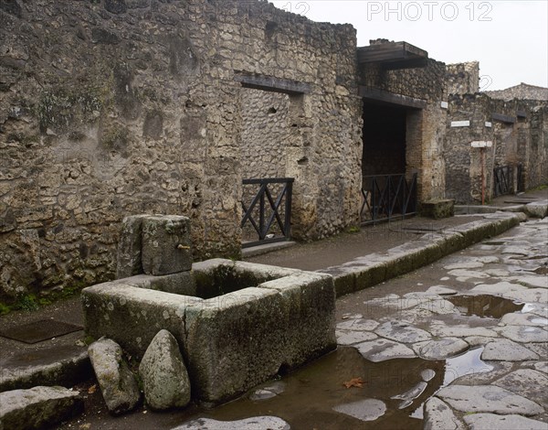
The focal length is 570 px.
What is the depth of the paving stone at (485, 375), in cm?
361.5
